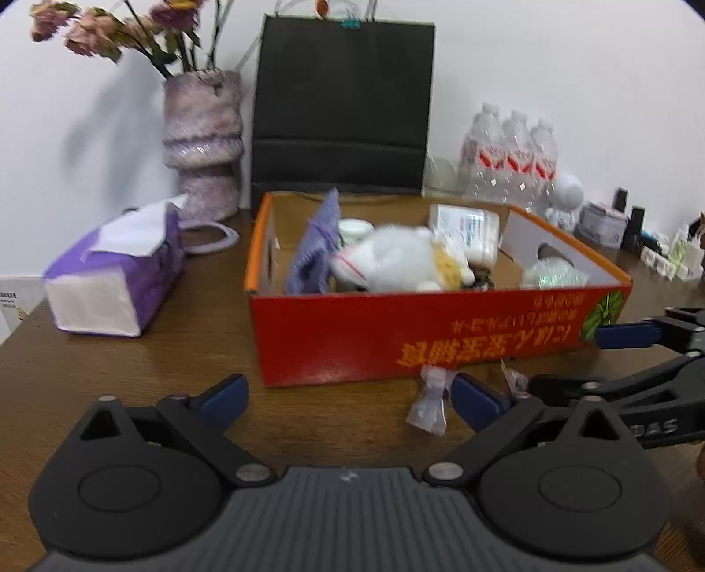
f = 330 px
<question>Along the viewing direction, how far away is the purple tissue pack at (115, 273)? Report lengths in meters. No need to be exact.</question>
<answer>0.20 meters.</answer>
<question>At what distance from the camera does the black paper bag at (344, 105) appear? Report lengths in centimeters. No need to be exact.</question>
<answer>41 centimeters.</answer>
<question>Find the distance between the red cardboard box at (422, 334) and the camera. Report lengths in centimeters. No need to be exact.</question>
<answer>19 centimeters.</answer>
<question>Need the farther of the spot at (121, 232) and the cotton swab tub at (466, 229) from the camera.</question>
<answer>The cotton swab tub at (466, 229).</answer>
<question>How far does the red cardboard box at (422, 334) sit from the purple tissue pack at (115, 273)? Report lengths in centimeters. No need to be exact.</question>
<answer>22 centimeters.</answer>
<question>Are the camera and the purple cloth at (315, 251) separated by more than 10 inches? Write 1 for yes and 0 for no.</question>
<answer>0</answer>
